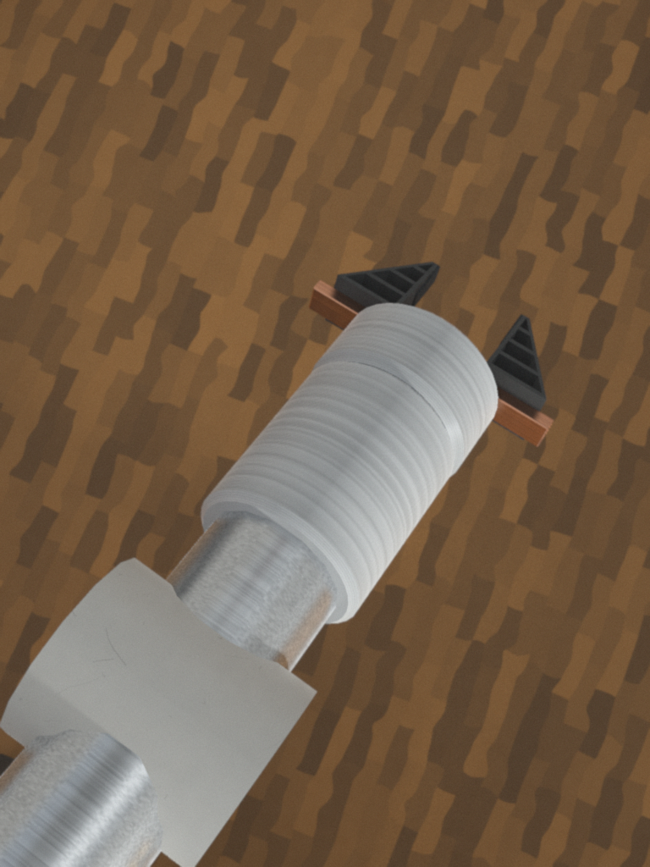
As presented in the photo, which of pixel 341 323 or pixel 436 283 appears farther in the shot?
pixel 436 283

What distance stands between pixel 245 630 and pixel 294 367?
1025 mm

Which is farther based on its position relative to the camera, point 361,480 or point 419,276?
point 419,276

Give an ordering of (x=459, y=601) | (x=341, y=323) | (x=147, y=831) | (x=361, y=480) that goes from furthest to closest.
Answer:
(x=459, y=601), (x=341, y=323), (x=361, y=480), (x=147, y=831)

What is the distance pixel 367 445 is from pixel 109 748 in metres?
0.142

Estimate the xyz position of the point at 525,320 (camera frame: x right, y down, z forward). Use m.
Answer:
(0.088, -0.049, 0.537)

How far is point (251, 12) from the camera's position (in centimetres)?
150.9

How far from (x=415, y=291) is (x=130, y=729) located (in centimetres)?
23.7

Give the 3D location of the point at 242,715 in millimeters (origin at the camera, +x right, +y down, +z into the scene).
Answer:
(-26, 88, 385)

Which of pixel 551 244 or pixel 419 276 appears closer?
pixel 419 276

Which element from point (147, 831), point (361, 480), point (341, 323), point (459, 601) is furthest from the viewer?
point (459, 601)

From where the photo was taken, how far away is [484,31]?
1.504 meters

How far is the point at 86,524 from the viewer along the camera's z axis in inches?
54.73

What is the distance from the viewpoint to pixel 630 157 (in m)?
1.474

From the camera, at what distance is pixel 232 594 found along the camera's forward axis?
1.358 feet

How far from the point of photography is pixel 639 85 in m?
1.491

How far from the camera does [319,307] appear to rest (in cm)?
52.8

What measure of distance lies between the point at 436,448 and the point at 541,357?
987mm

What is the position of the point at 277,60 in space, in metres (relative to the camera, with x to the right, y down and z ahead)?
(-0.058, -0.455, 1.497)

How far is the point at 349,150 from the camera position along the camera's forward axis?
4.840 feet

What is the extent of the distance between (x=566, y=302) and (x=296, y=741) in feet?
1.939

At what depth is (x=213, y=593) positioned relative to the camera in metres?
0.413

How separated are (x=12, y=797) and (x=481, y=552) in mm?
1049
